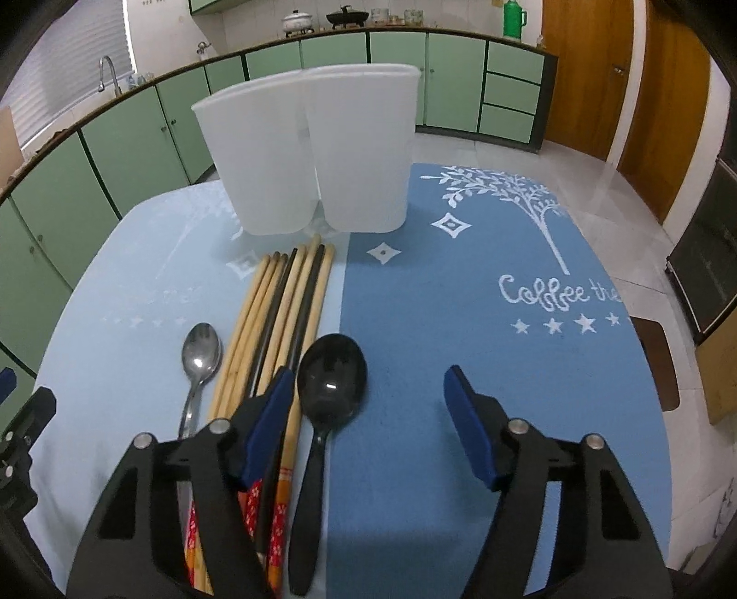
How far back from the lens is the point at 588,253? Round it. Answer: 20 cm
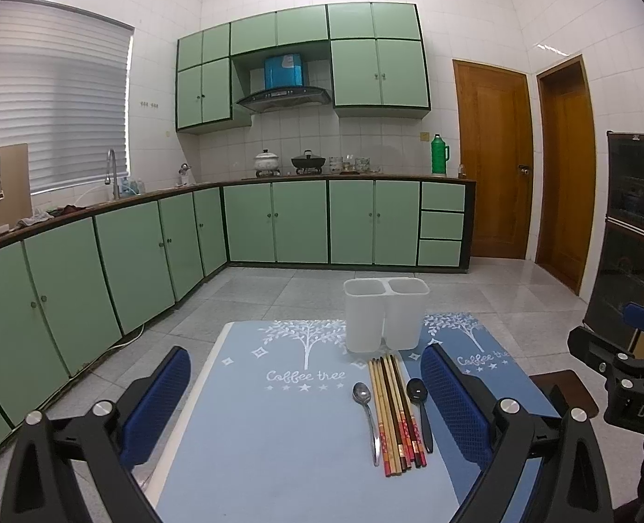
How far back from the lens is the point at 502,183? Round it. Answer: 240 cm
